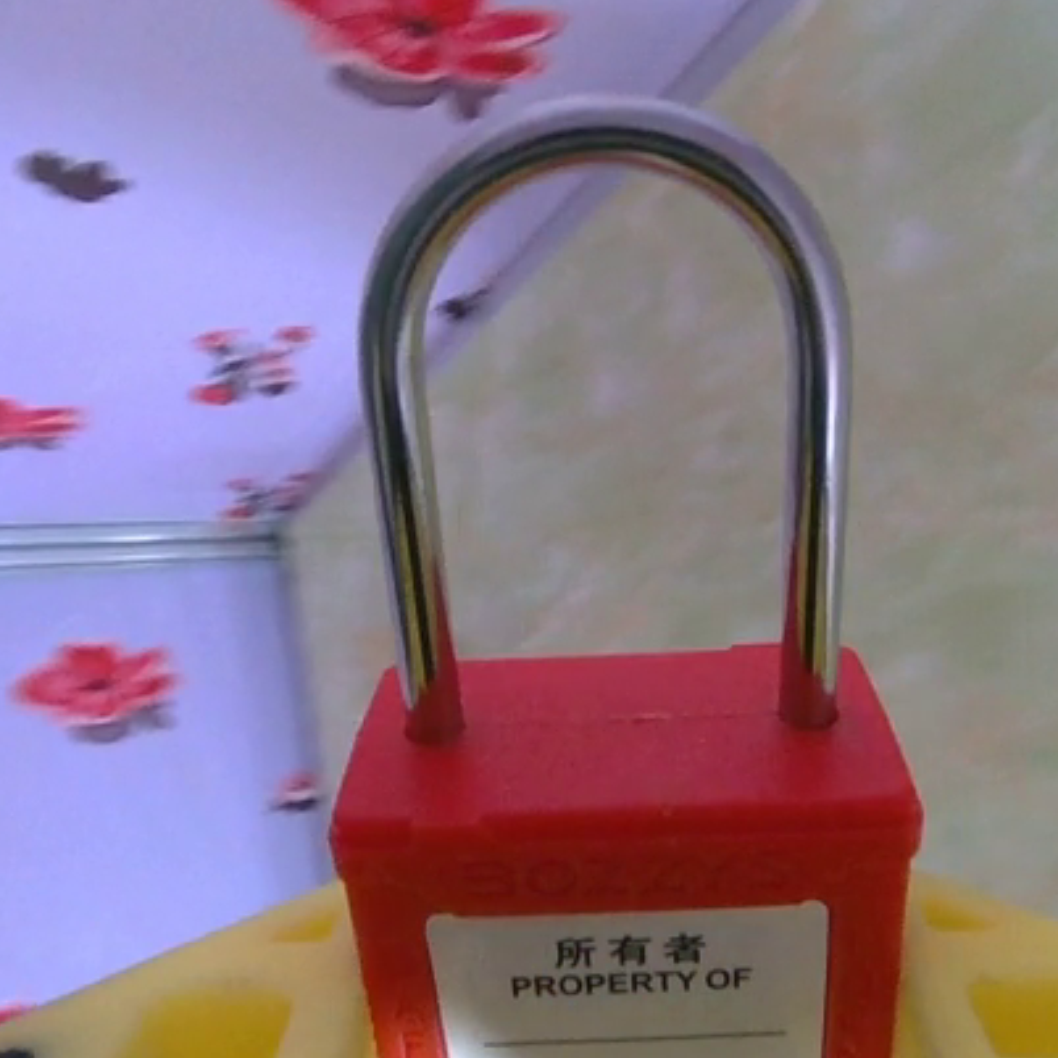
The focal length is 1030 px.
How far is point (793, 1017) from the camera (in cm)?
7.3
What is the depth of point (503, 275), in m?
0.599
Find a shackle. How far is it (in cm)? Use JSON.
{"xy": [667, 138], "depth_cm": 6.7}
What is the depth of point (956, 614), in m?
0.350
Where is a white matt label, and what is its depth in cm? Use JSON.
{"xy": [625, 1032], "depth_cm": 7.5}
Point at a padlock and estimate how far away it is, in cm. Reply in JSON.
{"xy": [625, 869], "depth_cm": 6.9}
